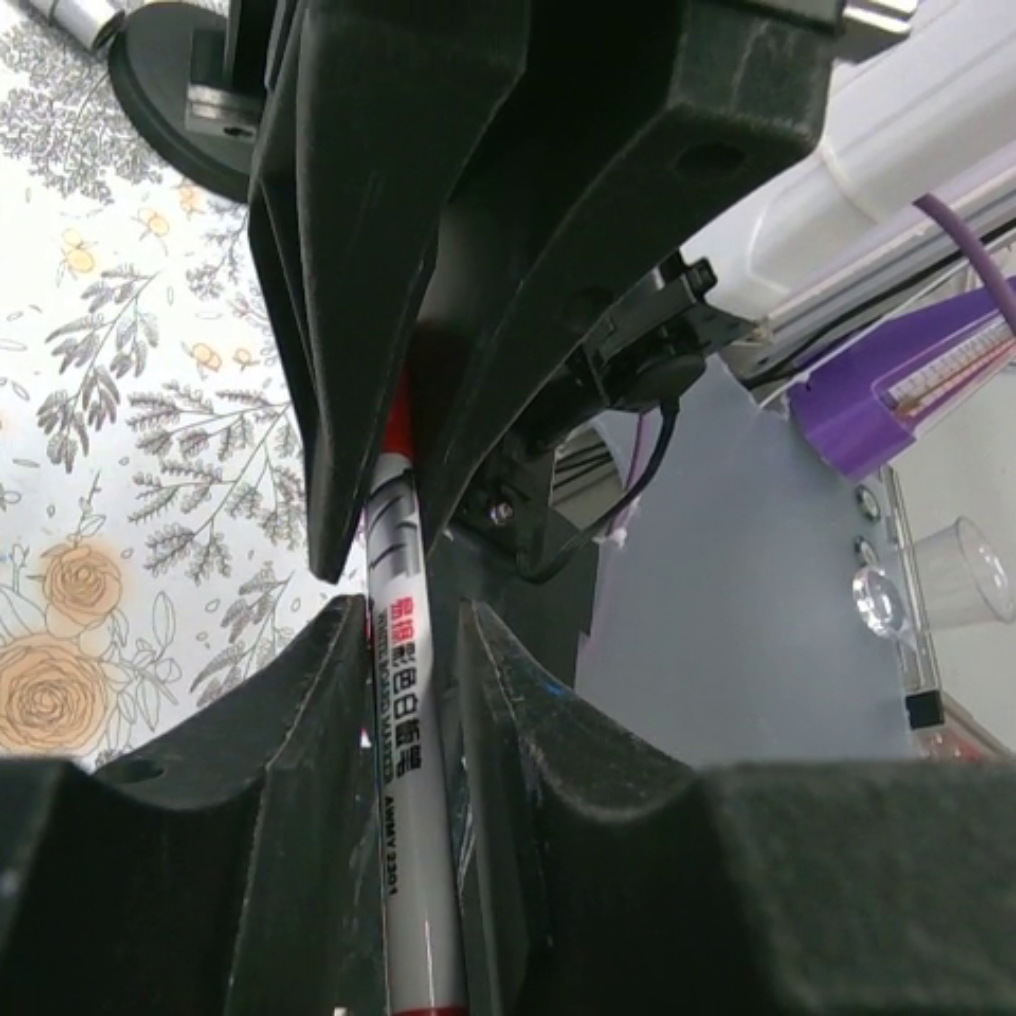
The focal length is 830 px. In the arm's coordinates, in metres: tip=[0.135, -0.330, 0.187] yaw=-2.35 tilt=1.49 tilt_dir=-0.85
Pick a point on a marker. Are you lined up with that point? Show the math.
Marker: at (424, 947)
Going straight down, the gripper lands at: (87, 802)
Offset right in the picture ≈ -0.007 m, ignoring height (the point only appears right of the landing spot because of the viewpoint)
Offset up in the picture ≈ -0.055 m
Picture right, in the arm's axes = (cos(yaw), sin(yaw)) = (cos(-2.35), sin(-2.35)) = (-0.703, -0.711)
Picture up, in the arm's axes = (-sin(yaw), cos(yaw)) = (0.711, -0.703)
Move = offset right * picture right + offset up * picture up = -0.007 * (-0.703, -0.711) + (-0.055) * (0.711, -0.703) = (-0.034, 0.044) m
Goal = tip + move = (0.135, -0.330) + (-0.034, 0.044) = (0.101, -0.286) m
Distance to move = sqrt((-0.034)^2 + 0.044^2) = 0.056 m
Lined up (within 0.02 m)? 0.056 >= 0.02, so no
